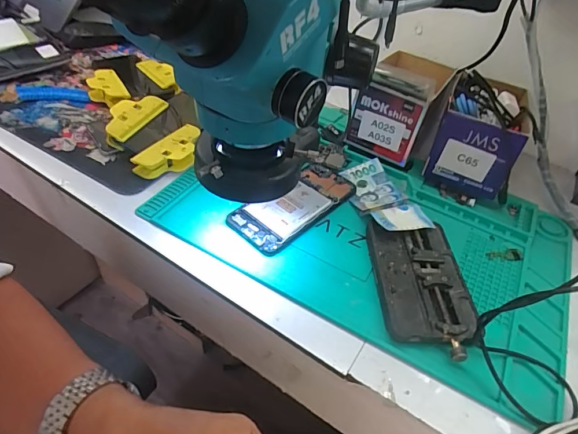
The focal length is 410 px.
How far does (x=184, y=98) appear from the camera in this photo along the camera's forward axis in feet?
3.235

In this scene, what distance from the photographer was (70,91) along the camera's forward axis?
23.90 inches

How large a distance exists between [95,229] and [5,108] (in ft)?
0.802

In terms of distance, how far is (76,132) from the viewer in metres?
0.541

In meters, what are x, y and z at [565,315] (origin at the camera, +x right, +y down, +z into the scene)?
(0.282, 0.100, 0.415)

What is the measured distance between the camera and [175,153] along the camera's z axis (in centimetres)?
50.0

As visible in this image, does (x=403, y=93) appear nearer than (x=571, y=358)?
No

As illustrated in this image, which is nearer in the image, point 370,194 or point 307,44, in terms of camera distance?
point 307,44

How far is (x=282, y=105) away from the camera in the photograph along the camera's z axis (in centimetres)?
24.1

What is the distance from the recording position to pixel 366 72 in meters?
0.384

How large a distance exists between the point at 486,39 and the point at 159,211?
0.553 meters

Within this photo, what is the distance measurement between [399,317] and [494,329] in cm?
10.3

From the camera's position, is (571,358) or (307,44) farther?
(571,358)

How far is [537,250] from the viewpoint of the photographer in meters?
0.475

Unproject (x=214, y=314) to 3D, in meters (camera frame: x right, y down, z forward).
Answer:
(-0.078, 0.103, 0.435)

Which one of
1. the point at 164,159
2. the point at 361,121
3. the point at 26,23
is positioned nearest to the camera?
the point at 164,159

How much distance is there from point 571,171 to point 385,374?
471 millimetres

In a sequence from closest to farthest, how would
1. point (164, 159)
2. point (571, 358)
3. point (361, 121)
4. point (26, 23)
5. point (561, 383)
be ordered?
point (561, 383), point (571, 358), point (164, 159), point (361, 121), point (26, 23)

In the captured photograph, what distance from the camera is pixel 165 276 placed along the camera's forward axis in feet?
1.468

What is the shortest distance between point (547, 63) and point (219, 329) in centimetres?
56.9

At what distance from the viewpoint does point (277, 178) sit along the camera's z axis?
1.098ft

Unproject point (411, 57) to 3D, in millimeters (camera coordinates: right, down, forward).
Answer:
(192, -250, 632)

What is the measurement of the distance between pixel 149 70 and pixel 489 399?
61.6 cm
